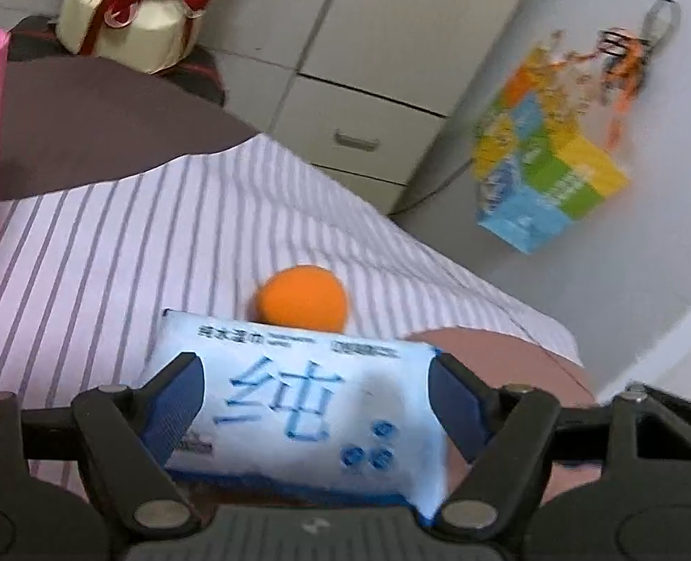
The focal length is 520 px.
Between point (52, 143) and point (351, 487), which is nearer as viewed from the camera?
point (351, 487)

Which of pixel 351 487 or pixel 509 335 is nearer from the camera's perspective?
pixel 351 487

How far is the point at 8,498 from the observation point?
57mm

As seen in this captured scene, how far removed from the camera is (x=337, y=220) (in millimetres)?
386

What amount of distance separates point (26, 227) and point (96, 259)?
4.2 cm

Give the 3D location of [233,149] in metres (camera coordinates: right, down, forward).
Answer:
(-0.082, -0.096, 0.369)

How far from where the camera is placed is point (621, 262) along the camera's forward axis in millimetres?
618

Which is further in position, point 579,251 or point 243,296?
point 579,251

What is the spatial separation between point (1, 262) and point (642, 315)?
2.138 feet

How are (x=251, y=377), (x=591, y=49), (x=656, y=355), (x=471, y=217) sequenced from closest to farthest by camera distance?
(x=251, y=377) < (x=656, y=355) < (x=591, y=49) < (x=471, y=217)

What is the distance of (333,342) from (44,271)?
0.14m

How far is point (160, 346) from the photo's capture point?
0.680 ft

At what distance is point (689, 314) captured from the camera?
519 millimetres

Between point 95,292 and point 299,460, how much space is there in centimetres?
12.4

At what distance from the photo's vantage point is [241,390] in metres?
0.19

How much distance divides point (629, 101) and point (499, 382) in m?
0.53

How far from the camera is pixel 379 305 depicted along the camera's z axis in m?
0.31

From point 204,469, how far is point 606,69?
2.338ft

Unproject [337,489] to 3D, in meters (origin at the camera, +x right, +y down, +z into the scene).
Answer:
(-0.002, 0.071, 0.168)

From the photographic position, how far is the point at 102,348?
0.677 feet

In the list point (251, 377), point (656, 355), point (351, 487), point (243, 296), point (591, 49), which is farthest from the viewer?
point (591, 49)

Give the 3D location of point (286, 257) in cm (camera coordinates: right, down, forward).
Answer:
(-3.4, -1.3, 30.1)

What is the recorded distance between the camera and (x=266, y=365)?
0.662 ft
